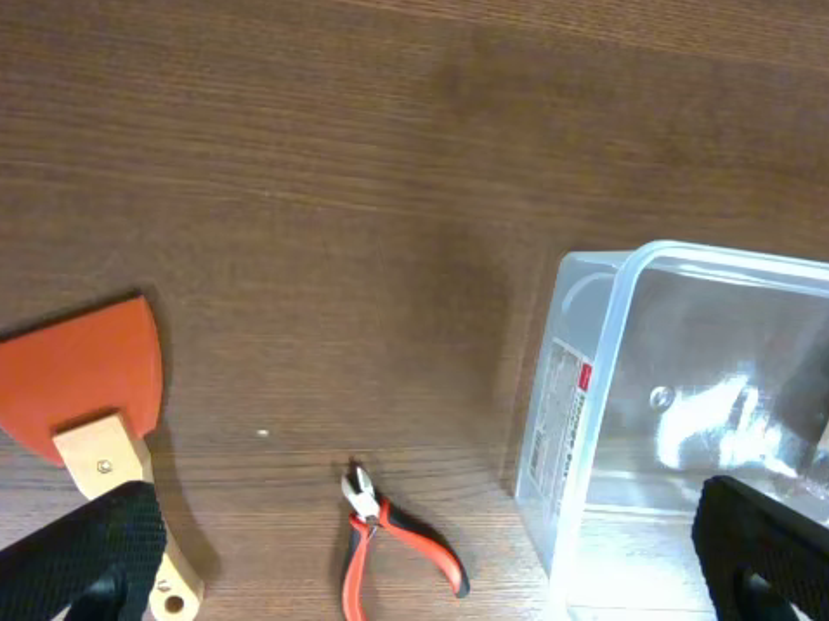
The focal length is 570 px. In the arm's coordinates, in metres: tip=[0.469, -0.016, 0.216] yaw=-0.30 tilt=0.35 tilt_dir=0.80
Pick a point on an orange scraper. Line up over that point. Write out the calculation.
Orange scraper: pixel (63, 380)
Going straight down, the gripper lands at: (365, 312)
Offset right in the picture ~ -0.157 m
Offset up in the picture ~ -0.032 m
Picture right, in the arm's axes = (cos(yaw), sin(yaw)) = (cos(-0.30), sin(-0.30)) = (0.955, -0.296)
Picture up, in the arm's axes = (-sin(yaw), cos(yaw)) = (0.296, 0.955)
Move = offset right * picture right + offset up * picture up = -0.157 * (0.955, -0.296) + (-0.032) * (0.296, 0.955) = (-0.159, 0.016) m
Target = tip + move = (0.469, -0.016) + (-0.159, 0.016) = (0.310, 0.000) m
Distance to move = sqrt((-0.159)**2 + 0.016**2) = 0.160 m
Lined up before the move (within 0.02 m)? 0.160 >= 0.02, so no
